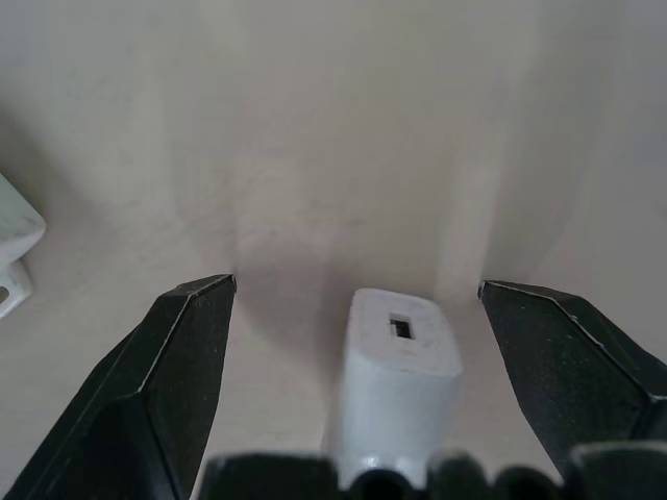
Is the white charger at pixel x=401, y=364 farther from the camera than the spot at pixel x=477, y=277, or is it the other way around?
spot at pixel x=477, y=277
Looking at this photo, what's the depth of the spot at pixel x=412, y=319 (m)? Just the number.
0.089
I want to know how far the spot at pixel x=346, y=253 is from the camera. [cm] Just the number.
10.4
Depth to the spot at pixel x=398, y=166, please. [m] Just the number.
0.095
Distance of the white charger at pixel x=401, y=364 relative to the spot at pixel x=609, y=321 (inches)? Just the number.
1.4
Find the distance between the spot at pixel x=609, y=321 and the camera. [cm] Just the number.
7.0
